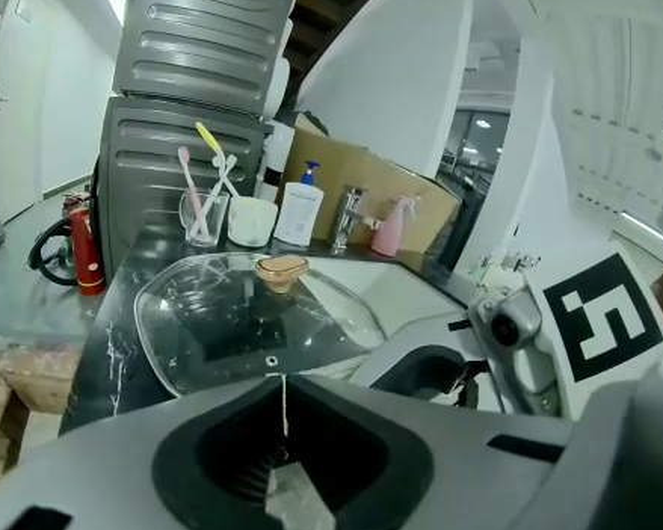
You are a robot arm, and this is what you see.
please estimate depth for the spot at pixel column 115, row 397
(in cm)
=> It's about 10.3 centimeters away.
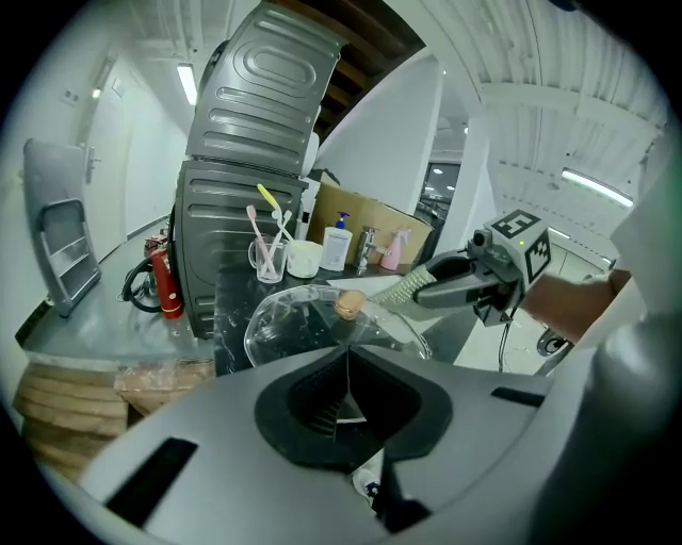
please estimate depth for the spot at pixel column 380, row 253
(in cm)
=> It's about 77.6 centimeters away.
